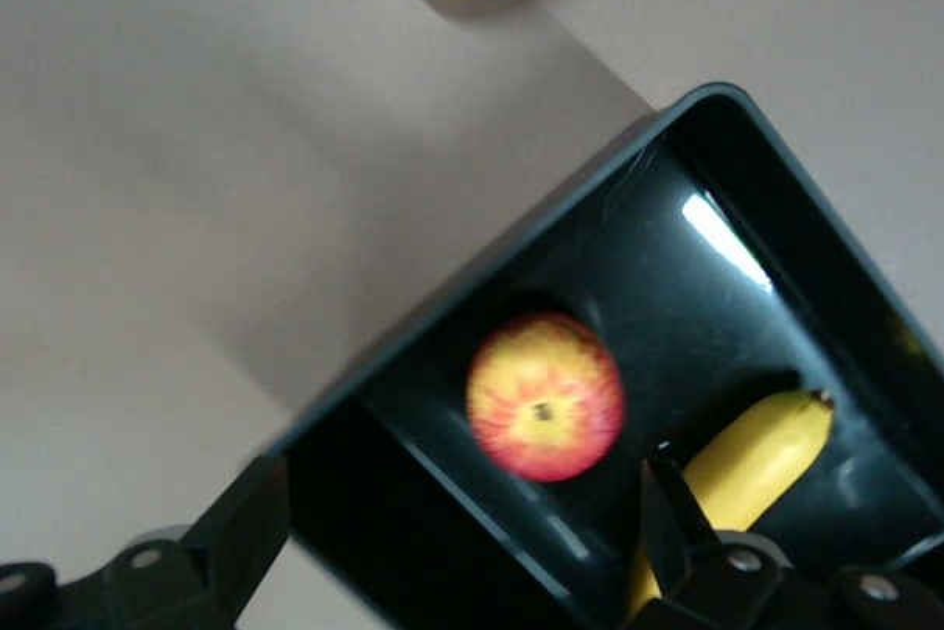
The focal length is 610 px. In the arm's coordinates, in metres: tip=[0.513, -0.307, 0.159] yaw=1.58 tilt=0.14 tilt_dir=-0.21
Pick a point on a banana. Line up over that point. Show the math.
Banana: pixel (758, 456)
Where the gripper would land: (486, 351)
Offset right in the image ≈ 0.132 m
Offset up in the image ≈ -0.063 m
Image right, in the arm's axes = (cos(yaw), sin(yaw)) = (cos(1.58), sin(1.58)) = (-0.009, 1.000)
Image up, in the arm's axes = (-sin(yaw), cos(yaw)) = (-1.000, -0.009)
Move = offset right * image right + offset up * image up = 0.132 * (-0.009, 1.000) + (-0.063) * (-1.000, -0.009) = (0.062, 0.133) m
New position = tip + move = (0.513, -0.307) + (0.062, 0.133) = (0.575, -0.174) m
Distance to move = sqrt(0.062^2 + 0.133^2) = 0.147 m
Lined up before moving (within 0.02 m)? 0.147 >= 0.02, so no
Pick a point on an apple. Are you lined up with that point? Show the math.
Apple: pixel (545, 383)
Where the gripper would land: (486, 351)
Offset right in the image ≈ 0.026 m
Offset up in the image ≈ -0.009 m
Image right, in the arm's axes = (cos(yaw), sin(yaw)) = (cos(1.58), sin(1.58)) = (-0.009, 1.000)
Image up, in the arm's axes = (-sin(yaw), cos(yaw)) = (-1.000, -0.009)
Move = offset right * image right + offset up * image up = 0.026 * (-0.009, 1.000) + (-0.009) * (-1.000, -0.009) = (0.009, 0.026) m
New position = tip + move = (0.513, -0.307) + (0.009, 0.026) = (0.522, -0.281) m
Distance to move = sqrt(0.009^2 + 0.026^2) = 0.028 m
Lined up (within 0.02 m)? 0.028 >= 0.02, so no
